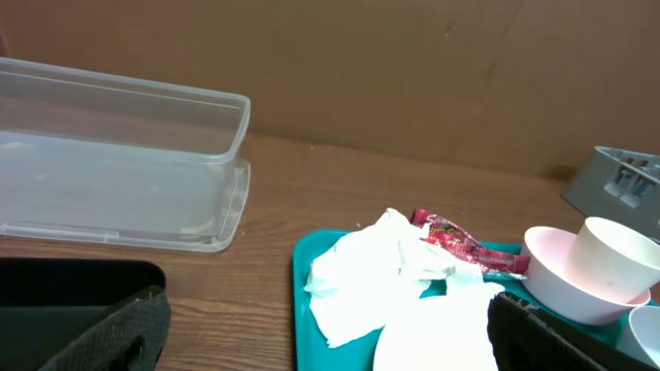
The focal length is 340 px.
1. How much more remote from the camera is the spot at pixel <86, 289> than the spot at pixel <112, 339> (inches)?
7.0 inches.
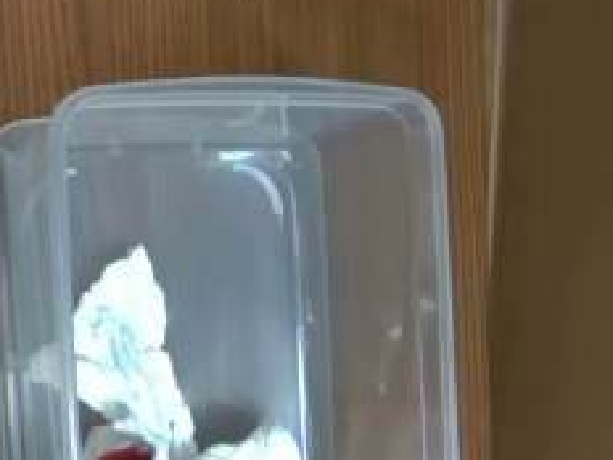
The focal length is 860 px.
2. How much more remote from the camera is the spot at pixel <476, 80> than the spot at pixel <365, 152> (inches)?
5.4 inches.
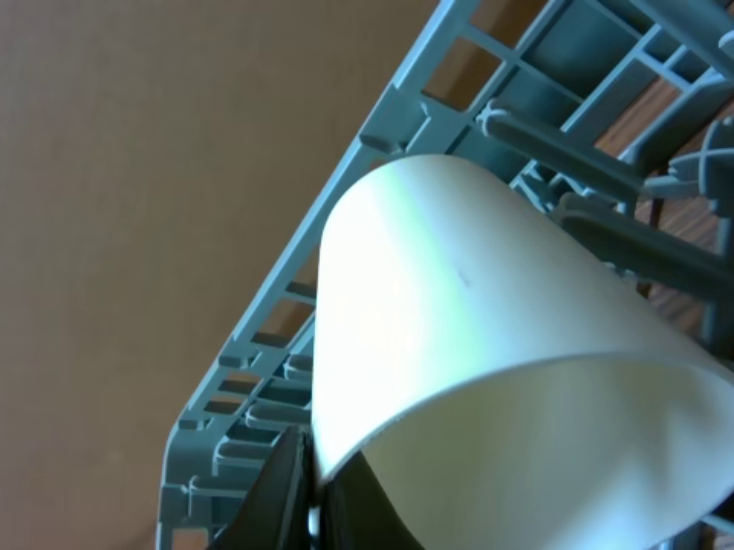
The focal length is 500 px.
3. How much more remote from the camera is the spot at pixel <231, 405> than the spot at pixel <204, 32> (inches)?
5.2 inches.
